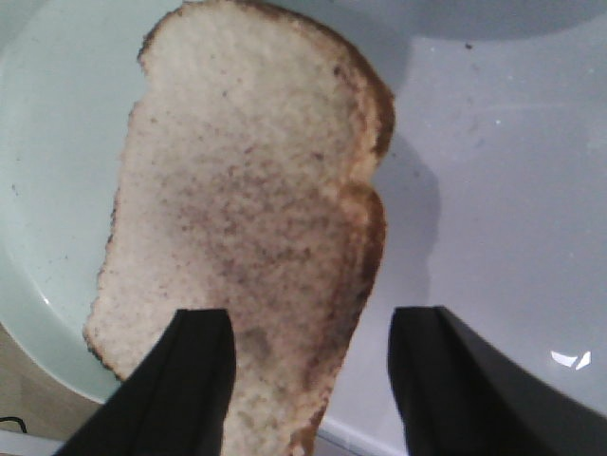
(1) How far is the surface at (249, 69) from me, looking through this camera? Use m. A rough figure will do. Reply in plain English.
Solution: Somewhere near 0.13m.
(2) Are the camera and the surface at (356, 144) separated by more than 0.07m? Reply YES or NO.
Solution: YES
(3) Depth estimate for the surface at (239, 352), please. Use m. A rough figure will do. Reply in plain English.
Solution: 0.14m, roughly.
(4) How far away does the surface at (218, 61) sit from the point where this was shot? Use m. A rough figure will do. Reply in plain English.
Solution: Roughly 0.14m from the viewpoint.
